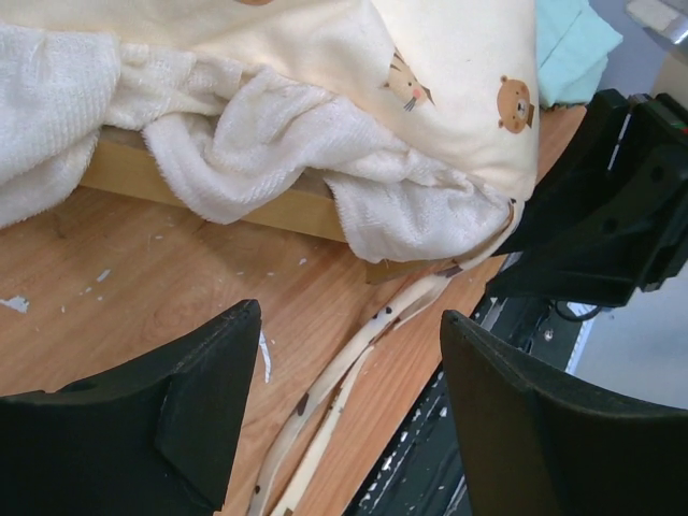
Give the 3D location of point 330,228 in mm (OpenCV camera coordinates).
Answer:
(-11, -18, 230)

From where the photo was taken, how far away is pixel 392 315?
0.313 m

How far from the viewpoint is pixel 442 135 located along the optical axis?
0.632 ft

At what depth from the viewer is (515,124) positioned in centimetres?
20.9

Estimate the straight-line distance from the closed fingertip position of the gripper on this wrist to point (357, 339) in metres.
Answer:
0.154

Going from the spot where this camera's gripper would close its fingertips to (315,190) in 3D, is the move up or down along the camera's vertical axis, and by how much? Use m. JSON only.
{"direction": "up", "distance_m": 0.052}

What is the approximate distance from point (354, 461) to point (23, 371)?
7.96 inches

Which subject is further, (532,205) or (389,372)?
(389,372)

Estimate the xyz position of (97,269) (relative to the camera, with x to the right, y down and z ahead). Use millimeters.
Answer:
(-145, 4, 238)

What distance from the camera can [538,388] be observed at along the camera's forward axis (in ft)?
0.257

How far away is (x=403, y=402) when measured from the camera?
31.7cm

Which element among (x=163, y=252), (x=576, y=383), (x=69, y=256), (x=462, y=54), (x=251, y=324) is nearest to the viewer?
(x=576, y=383)

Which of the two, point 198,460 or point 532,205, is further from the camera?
point 532,205

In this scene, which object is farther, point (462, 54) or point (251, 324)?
point (462, 54)

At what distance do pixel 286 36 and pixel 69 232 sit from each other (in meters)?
0.168

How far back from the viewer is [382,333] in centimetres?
31.6

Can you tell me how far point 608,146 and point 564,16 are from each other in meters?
0.324

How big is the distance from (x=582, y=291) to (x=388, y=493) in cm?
18.9

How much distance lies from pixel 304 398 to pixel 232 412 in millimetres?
167

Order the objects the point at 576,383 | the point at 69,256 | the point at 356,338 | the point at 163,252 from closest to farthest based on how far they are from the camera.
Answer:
the point at 576,383 < the point at 69,256 < the point at 163,252 < the point at 356,338

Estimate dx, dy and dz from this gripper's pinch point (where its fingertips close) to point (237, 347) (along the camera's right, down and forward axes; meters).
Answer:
(-0.032, 0.006, -0.028)

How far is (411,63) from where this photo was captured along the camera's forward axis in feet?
0.621

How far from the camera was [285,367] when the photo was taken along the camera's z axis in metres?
0.279

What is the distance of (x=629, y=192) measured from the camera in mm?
203

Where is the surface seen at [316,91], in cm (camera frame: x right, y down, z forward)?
(-1.5, -7.3, 17.9)

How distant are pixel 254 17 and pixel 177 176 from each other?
69 millimetres

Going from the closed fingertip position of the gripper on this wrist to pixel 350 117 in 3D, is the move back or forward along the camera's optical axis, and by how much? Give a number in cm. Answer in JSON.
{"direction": "forward", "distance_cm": 2.8}
